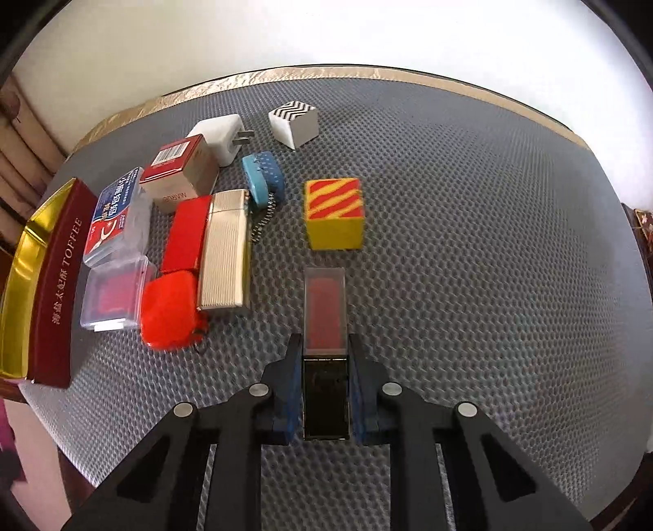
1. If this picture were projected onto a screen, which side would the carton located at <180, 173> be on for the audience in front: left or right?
left
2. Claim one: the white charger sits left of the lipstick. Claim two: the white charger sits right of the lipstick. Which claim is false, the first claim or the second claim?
the second claim
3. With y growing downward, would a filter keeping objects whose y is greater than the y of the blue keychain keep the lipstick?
yes
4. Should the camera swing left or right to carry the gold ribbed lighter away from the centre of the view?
right
